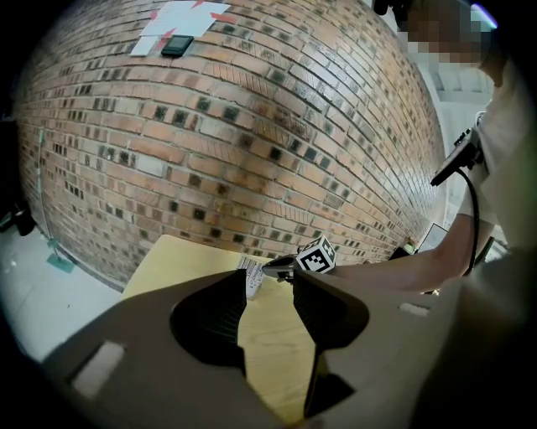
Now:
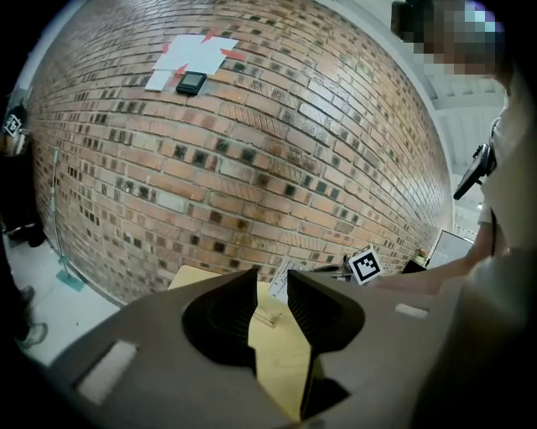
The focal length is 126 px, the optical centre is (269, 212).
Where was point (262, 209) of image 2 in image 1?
[244, 173]
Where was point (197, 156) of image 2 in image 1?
[177, 115]
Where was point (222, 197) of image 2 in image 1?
[202, 158]
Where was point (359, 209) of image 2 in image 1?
[351, 184]
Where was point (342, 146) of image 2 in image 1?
[336, 113]
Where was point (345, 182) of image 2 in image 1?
[337, 151]
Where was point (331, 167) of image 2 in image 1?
[322, 134]
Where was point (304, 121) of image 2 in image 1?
[294, 82]
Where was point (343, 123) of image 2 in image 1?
[338, 90]
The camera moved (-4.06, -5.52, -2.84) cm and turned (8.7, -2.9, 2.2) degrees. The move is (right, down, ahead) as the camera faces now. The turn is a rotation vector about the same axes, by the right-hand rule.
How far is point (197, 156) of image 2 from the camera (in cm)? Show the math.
In image 1: (177, 115)
Lens distortion: too large to triangulate
Depth ≈ 37.0 cm
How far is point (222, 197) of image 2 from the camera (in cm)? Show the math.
In image 1: (202, 158)
Lens distortion: too large to triangulate
Depth ≈ 42.6 cm
